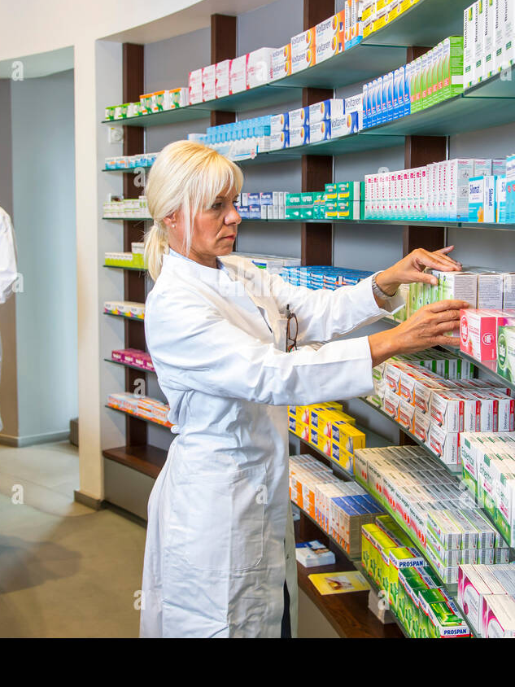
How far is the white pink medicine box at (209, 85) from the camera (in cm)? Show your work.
Edge pixels: (208, 65), (209, 100)
Real span: about 18.8 cm
Apparent span = sqrt((209 - 208)^2 + (100 - 65)^2) = 35 px
Focal length: about 780 px
Distance from the camera = focal length * real span / apparent span = 780 * 18.8 / 35 = 419.0 cm
